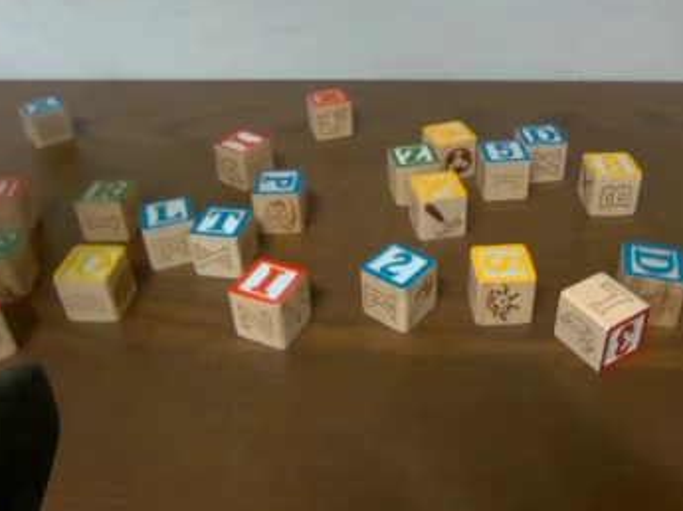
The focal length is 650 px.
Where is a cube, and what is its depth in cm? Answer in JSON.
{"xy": [602, 313], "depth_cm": 29.6}
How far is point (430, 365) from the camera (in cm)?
31.4
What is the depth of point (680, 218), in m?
0.410
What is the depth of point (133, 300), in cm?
36.4
